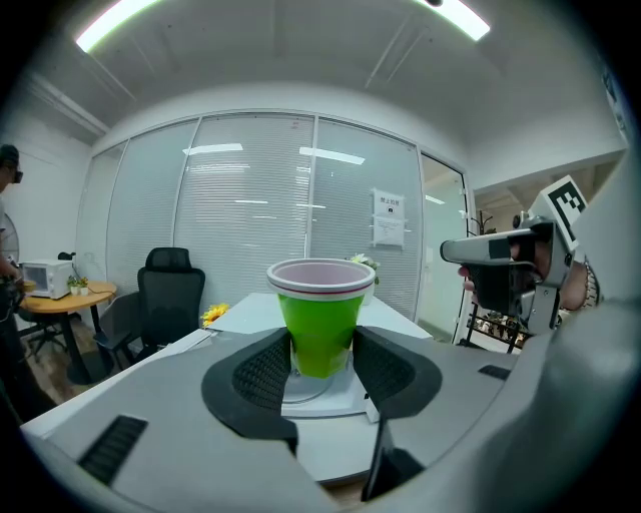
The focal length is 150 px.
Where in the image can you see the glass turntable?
(299, 390)

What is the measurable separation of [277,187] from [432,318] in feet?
6.959

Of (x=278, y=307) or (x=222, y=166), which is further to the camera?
(x=222, y=166)

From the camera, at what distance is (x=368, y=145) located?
4.023 feet

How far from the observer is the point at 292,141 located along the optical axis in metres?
1.111

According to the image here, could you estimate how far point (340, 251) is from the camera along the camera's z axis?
1.198 m

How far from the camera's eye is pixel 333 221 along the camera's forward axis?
1.182 m

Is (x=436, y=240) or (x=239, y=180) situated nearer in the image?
(x=239, y=180)

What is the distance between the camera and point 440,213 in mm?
1436

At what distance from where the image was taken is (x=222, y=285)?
1.054 m

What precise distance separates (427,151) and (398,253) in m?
1.319

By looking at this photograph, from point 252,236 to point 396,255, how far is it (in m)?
1.227

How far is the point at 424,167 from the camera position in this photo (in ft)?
4.523

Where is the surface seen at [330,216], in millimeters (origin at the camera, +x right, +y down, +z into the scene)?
(81, -299, 1177)

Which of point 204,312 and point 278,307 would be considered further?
point 204,312

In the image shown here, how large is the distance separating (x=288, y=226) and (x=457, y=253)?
3.554ft

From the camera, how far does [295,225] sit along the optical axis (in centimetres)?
113.9

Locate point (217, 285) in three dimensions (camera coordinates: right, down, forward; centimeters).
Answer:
(-79.9, 24.0, 104.7)
